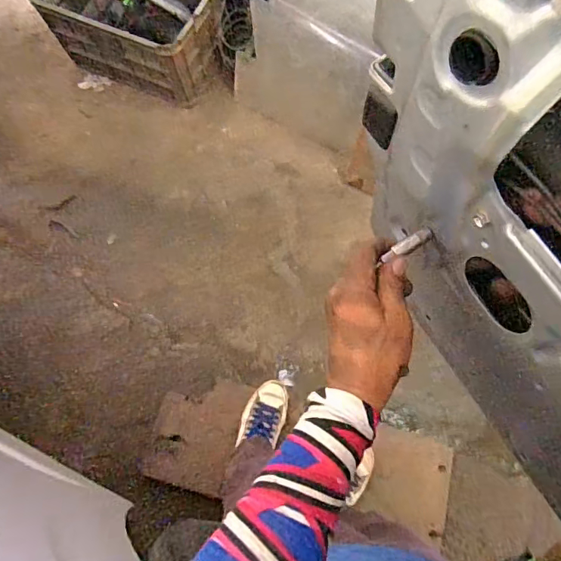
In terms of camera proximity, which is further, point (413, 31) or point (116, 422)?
point (116, 422)

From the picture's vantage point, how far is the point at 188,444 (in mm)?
1284

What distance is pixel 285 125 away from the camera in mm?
1549

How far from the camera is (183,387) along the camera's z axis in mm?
1354

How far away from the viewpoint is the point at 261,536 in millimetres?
299

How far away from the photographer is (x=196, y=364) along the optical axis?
1.386 m

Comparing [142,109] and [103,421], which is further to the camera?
[142,109]

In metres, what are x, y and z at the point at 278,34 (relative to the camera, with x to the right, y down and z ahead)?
(-0.006, -0.746, 1.364)

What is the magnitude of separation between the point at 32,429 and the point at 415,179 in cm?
125.7

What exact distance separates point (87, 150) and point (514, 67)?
1656 millimetres

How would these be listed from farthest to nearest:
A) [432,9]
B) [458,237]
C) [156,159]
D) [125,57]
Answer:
[156,159], [125,57], [458,237], [432,9]

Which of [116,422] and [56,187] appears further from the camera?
[56,187]

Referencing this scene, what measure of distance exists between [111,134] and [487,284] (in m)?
1.588

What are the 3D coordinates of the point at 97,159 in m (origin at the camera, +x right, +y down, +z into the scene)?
(-0.638, -0.425, 1.621)

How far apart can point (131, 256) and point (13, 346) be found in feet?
1.360

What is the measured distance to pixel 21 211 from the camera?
151.0 centimetres

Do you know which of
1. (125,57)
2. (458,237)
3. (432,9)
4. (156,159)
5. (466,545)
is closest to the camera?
(432,9)

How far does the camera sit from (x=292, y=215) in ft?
4.983

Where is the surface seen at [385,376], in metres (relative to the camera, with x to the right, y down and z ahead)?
(0.077, 0.070, 0.344)

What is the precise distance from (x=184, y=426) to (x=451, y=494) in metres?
0.739

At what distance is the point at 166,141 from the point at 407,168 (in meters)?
1.413

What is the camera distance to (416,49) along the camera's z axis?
0.914 ft

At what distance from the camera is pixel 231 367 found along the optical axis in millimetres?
1371
